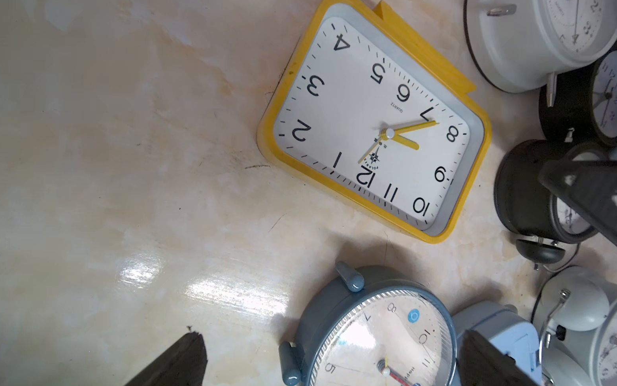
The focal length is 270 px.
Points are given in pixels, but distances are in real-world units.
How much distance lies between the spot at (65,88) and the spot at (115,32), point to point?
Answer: 4.0cm
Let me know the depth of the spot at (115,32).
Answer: 15.9cm
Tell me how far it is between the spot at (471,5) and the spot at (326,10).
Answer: 13.9cm
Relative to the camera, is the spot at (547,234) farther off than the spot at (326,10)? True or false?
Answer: true
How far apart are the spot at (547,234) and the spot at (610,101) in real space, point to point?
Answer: 13.4cm
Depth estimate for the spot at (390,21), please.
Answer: 17.0cm
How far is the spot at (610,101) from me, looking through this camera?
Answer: 22.3cm
